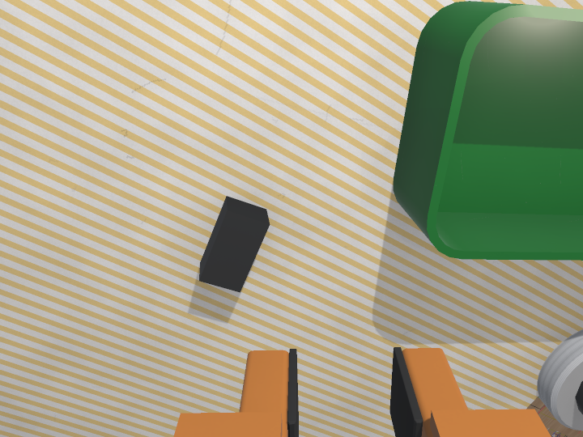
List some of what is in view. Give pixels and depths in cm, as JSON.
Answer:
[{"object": "bin", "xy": [497, 133], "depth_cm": 29.2}, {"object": "block", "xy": [233, 244], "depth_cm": 27.9}]

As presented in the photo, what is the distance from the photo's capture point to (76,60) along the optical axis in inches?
9.80

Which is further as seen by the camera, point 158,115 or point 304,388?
point 304,388

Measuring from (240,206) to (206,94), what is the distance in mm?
64

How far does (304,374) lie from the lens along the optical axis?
352mm

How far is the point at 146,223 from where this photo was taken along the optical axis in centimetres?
29.0

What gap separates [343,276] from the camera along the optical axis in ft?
1.059

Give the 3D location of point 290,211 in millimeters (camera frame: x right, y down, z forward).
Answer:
(-1, -4, 299)

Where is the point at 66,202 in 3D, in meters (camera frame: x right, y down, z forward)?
(-0.124, -0.009, 0.278)

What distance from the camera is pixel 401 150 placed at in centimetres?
28.7

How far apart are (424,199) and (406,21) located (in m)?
0.094

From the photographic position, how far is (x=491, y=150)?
296 millimetres

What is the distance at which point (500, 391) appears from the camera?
385 millimetres

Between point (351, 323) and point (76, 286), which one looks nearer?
point (76, 286)

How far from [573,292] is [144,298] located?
0.956 feet

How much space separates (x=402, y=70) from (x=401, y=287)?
0.140 meters

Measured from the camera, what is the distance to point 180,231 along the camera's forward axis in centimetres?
29.4

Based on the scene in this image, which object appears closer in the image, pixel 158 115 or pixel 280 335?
pixel 158 115
